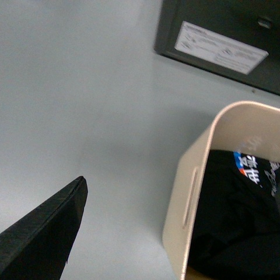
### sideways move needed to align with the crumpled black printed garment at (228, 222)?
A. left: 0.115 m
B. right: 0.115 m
B.

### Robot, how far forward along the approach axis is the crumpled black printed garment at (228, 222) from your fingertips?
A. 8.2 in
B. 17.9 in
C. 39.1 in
A.

